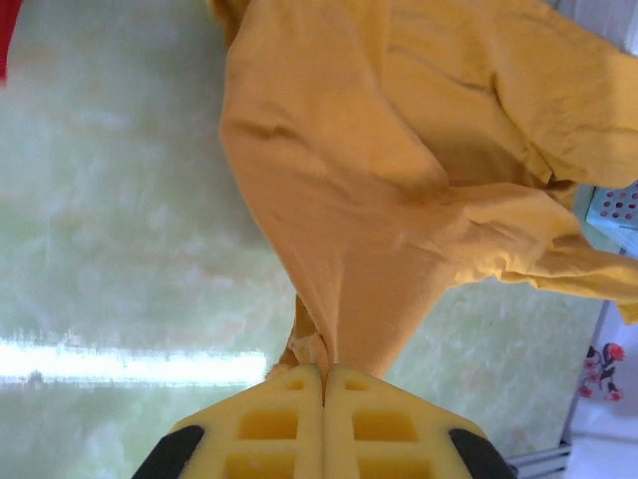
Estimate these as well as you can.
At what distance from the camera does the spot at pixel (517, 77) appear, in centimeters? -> approximately 39.6 centimeters
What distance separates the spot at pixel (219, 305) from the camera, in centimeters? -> approximately 27.8 centimeters
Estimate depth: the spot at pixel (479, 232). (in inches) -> approximately 12.6 inches
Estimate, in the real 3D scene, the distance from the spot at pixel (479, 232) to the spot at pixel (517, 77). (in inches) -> approximately 7.5 inches
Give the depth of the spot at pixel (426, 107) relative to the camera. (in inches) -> approximately 14.0 inches
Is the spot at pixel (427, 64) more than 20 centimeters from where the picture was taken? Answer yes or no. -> yes
